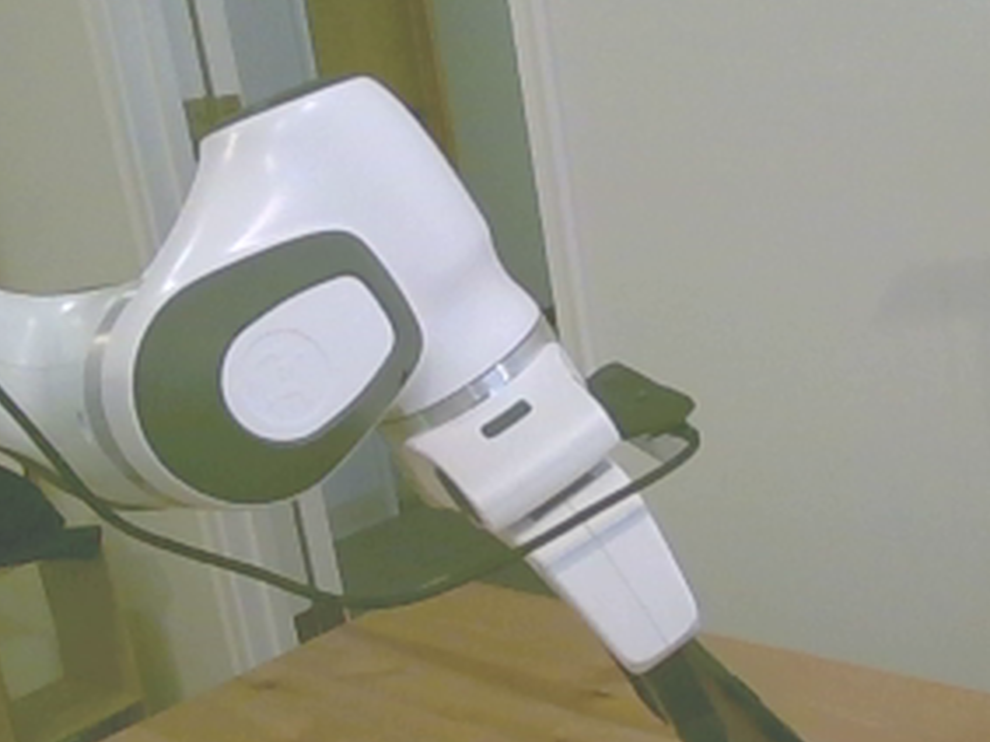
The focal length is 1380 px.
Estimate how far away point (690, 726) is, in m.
0.627
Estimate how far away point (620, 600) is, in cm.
53.4
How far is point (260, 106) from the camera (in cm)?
52.3
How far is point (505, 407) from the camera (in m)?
0.554
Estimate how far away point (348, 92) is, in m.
0.527
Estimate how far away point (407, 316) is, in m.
0.519
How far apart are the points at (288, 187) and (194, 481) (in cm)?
11.4
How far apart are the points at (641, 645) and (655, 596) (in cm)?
2.0
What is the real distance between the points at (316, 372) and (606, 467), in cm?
11.9
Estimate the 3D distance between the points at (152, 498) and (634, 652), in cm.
19.7
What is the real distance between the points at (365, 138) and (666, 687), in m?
0.269
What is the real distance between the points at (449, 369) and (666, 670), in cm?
16.8
